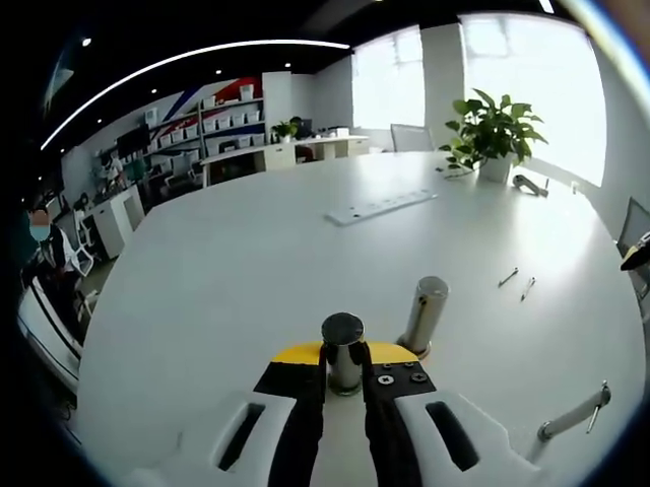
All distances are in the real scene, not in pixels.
distance between the spot at (220, 136) and the spot at (433, 325): 526.3cm.
more distant: the spot at (432, 88) or the spot at (290, 354): The spot at (432, 88).
the spot at (400, 117) camera distance: 284.8cm.
